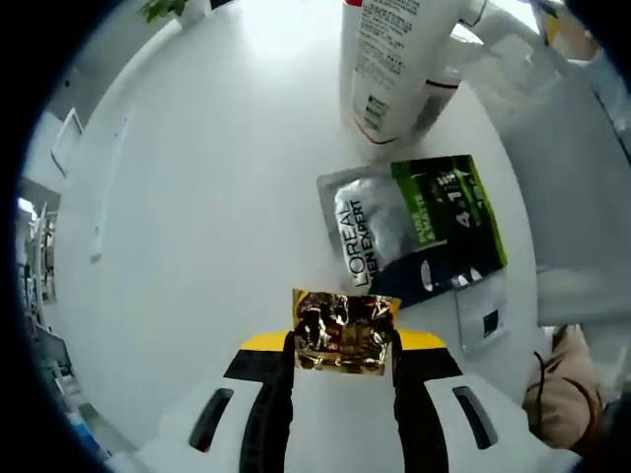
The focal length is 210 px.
Prompt: The surface at (x=171, y=306) to the surface at (x=302, y=74), how far? In inches, please.
Response: 11.3in

Prompt: Depth to the surface at (x=171, y=306), please. In inches, please.
Response: Roughly 5.8in.

Prompt: What's the depth to the surface at (x=302, y=74)? In inches, please.
Response: 7.2in, roughly.

Prompt: In this picture, how far from the camera is the surface at (x=321, y=413)? In inches, please.
Response: Roughly 5.4in.

Prompt: What's the spatial distance between the surface at (x=462, y=138) and the surface at (x=324, y=119)? In inches, please.
Response: Estimated: 5.7in.

Prompt: Can you tell me which is farther away, the surface at (x=462, y=138) or the surface at (x=485, y=345)?
Response: The more distant is the surface at (x=462, y=138).

Prompt: So is the surface at (x=221, y=266) further from the camera than 2.6in, would you say?
Response: Yep

Prompt: What's the spatial distance between the surface at (x=221, y=266) and the surface at (x=485, y=345)? In inches, please.
Response: Roughly 9.9in in a straight line.

